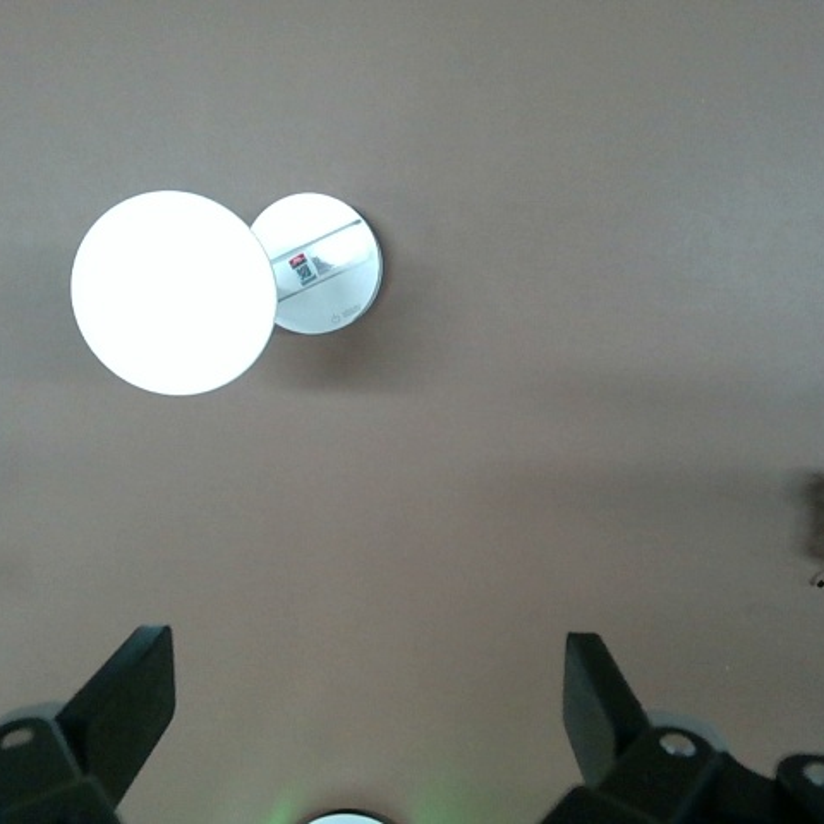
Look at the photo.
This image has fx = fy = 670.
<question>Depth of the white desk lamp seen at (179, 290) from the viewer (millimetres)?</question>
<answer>That's 386 mm.</answer>
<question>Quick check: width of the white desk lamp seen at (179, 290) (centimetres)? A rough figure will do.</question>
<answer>I'd put it at 10 cm.</answer>
